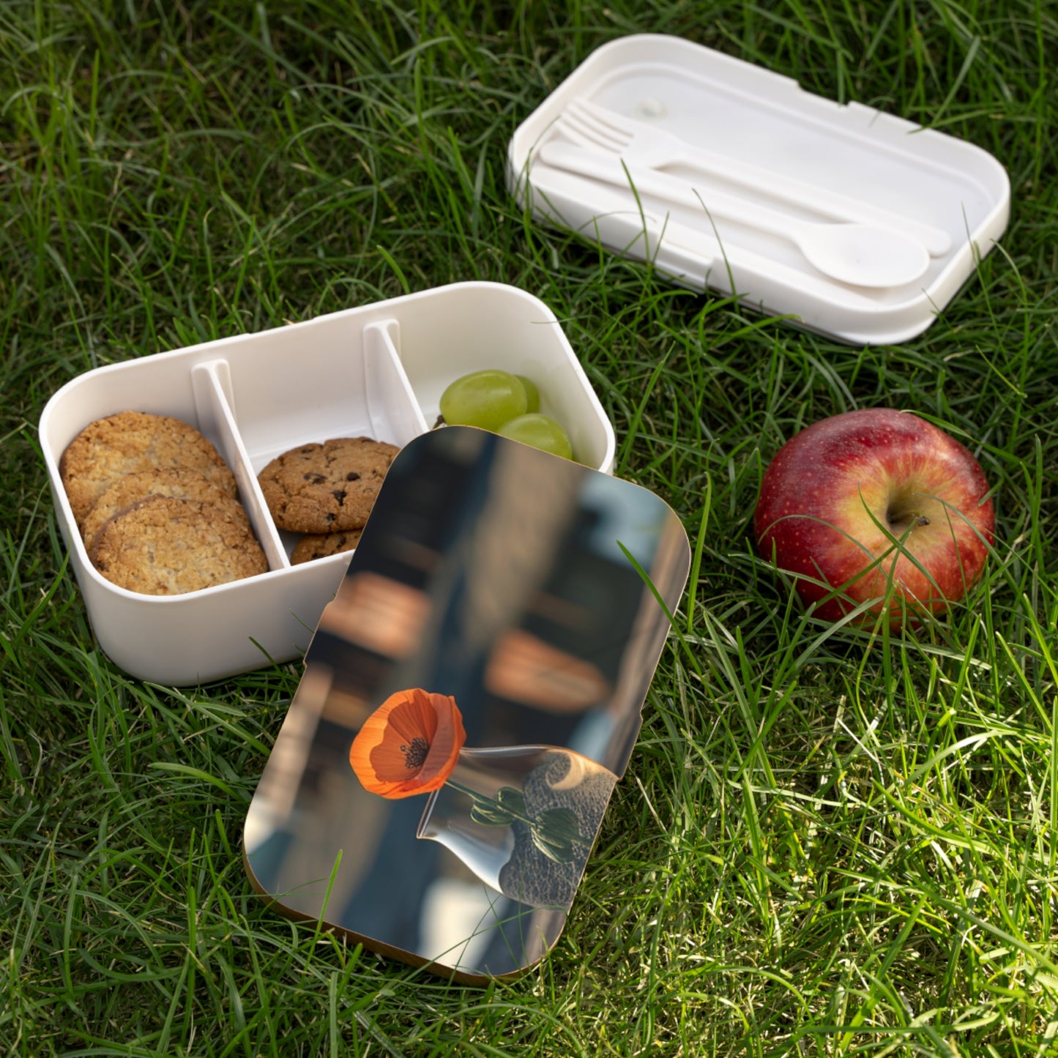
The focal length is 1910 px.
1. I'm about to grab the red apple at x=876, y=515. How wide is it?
7.6 cm
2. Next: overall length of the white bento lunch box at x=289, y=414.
18.3 cm
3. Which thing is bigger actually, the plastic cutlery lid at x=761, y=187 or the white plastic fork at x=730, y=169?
the plastic cutlery lid
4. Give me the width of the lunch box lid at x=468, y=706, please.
10.2 cm
